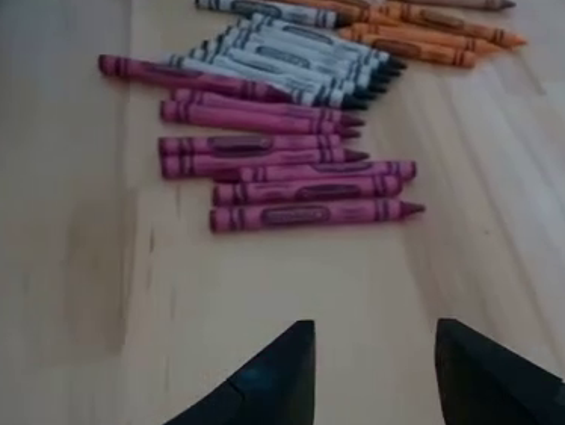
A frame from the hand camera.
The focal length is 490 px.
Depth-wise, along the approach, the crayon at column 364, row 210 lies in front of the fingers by 103mm.
